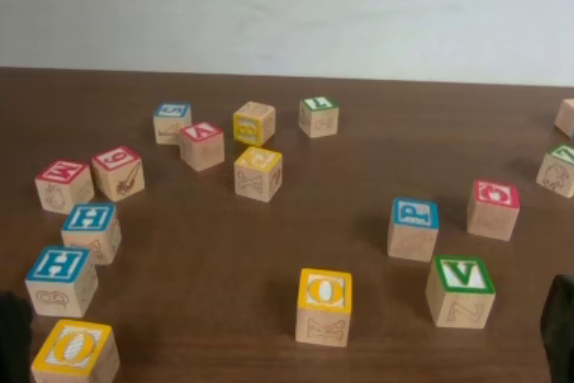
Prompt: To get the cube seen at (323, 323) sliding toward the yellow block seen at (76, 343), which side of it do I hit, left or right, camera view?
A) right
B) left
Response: A) right

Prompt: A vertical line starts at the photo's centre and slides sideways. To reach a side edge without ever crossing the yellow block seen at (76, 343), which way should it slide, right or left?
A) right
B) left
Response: A) right

